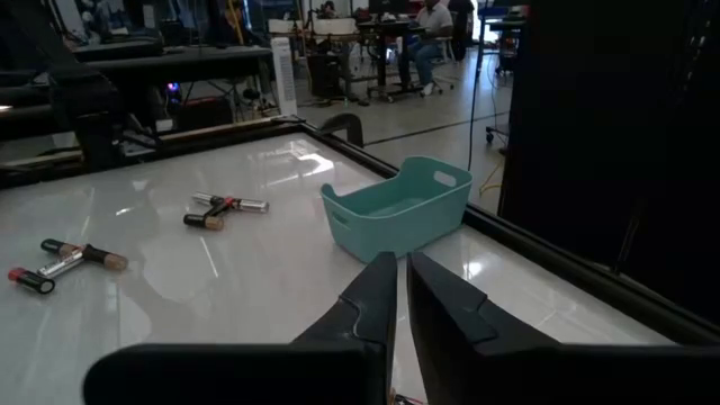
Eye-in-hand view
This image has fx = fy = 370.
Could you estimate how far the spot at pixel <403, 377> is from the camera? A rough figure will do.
about 24 centimeters
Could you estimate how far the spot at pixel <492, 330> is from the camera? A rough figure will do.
about 6 centimeters
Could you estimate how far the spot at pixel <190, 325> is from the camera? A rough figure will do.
about 29 centimeters
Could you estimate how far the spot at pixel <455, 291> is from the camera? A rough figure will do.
about 8 centimeters
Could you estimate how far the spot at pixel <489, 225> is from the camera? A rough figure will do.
about 39 centimeters
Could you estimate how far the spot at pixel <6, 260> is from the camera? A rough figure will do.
about 39 centimeters
